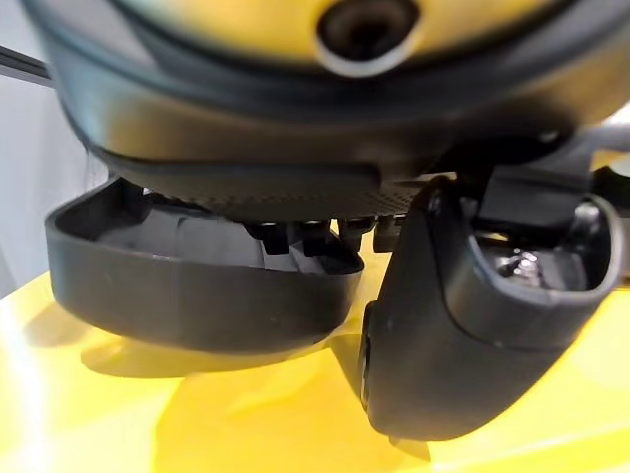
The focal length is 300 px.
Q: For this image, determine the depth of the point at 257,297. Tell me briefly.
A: Somewhere near 109 mm.
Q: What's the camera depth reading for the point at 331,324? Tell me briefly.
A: Roughly 122 mm from the viewpoint.
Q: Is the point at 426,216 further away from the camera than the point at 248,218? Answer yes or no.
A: No
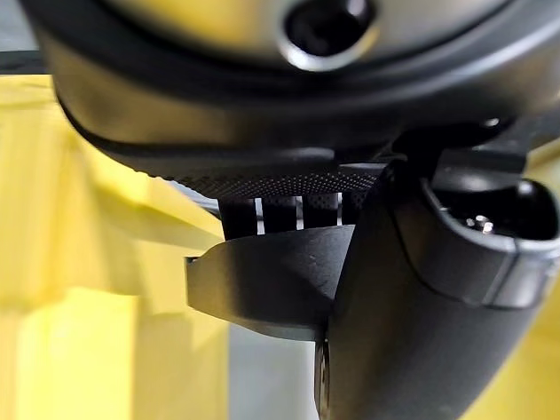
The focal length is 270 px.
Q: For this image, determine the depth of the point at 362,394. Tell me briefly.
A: Somewhere near 85 mm.
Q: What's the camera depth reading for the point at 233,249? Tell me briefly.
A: Roughly 126 mm from the viewpoint.
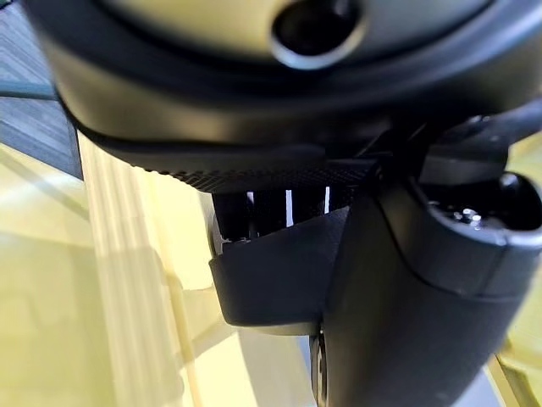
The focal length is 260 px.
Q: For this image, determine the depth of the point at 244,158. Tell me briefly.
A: Somewhere near 66 mm.
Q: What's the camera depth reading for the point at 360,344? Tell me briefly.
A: Roughly 84 mm from the viewpoint.
